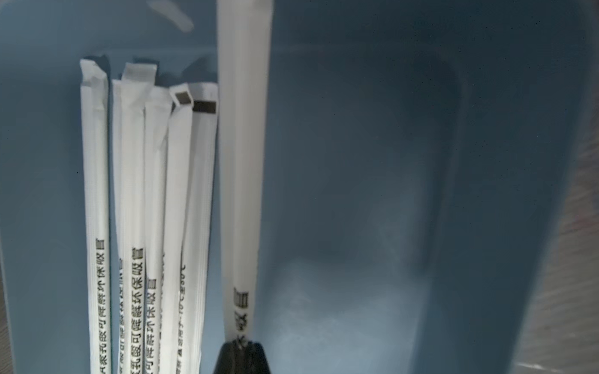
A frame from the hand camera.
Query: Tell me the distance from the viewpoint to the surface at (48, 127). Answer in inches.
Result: approx. 4.5 in
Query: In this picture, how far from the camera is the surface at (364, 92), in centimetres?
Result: approx. 10.8 cm
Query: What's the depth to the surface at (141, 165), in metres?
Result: approx. 0.122 m
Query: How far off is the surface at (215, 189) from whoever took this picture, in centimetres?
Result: approx. 11.9 cm
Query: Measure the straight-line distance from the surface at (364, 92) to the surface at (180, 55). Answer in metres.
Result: approx. 0.075 m
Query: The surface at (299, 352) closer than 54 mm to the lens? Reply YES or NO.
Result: NO
